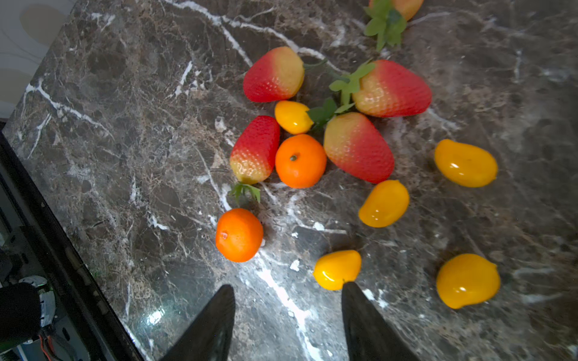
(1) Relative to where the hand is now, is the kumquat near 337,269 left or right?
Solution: From what I can see, right.
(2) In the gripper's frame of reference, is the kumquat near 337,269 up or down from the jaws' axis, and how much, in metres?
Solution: Move 0.039 m down.
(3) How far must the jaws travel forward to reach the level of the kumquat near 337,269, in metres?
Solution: Something like 0.046 m.
